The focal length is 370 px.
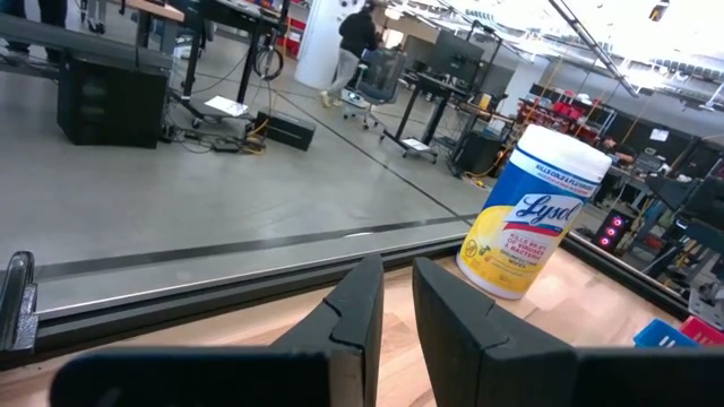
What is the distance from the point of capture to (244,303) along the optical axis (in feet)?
0.911

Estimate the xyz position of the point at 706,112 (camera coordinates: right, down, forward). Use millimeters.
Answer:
(3541, -983, 3756)

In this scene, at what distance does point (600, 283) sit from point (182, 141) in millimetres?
2489

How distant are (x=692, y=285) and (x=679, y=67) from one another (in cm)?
452.8

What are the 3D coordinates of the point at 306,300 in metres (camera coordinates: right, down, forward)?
(-0.049, 0.077, 0.303)

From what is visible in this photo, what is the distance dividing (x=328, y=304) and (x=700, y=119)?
5199mm

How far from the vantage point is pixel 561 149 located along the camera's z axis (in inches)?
14.89

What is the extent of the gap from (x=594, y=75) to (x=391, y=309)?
494.5 centimetres

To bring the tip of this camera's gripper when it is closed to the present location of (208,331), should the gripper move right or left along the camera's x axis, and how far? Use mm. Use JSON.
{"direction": "left", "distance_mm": 114}

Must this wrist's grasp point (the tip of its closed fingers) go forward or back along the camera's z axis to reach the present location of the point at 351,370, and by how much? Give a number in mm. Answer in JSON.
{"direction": "back", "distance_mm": 67}

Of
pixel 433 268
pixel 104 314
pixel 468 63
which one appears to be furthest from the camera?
pixel 468 63

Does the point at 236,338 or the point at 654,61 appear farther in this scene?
the point at 654,61

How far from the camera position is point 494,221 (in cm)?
41.5

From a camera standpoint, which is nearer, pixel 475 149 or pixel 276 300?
pixel 276 300

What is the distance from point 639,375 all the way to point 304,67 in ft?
15.772

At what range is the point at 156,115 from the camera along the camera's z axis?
206.8 cm

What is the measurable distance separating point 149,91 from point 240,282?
7.026ft

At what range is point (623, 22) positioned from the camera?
3.920 meters

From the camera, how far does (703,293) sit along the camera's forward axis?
25.47 inches

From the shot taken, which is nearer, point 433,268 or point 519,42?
point 433,268

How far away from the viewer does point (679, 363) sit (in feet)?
0.114

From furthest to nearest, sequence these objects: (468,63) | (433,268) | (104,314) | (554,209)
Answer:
(468,63), (554,209), (104,314), (433,268)

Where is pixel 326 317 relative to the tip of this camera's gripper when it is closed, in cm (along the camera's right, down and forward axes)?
(-1.7, 0.1, -4.2)

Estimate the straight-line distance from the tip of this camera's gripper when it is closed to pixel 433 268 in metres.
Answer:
0.016

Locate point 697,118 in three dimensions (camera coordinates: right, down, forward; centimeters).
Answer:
(349.1, -93.6, 380.2)

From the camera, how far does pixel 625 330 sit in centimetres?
45.3

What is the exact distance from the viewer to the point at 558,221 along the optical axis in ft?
1.270
